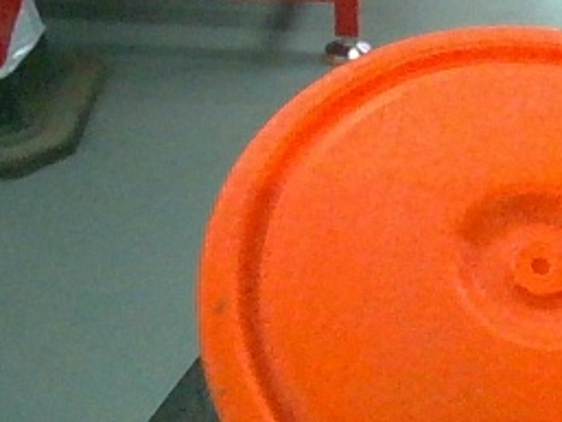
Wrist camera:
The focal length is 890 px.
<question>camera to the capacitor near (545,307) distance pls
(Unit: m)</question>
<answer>0.062 m</answer>
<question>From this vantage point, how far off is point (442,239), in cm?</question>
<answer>6.3 cm</answer>
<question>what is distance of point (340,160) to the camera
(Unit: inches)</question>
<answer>2.6 in</answer>
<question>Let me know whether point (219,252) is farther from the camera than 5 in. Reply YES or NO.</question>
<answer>NO</answer>
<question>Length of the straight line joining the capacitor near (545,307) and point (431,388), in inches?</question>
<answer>0.4 in</answer>
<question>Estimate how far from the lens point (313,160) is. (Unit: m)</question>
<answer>0.066 m</answer>
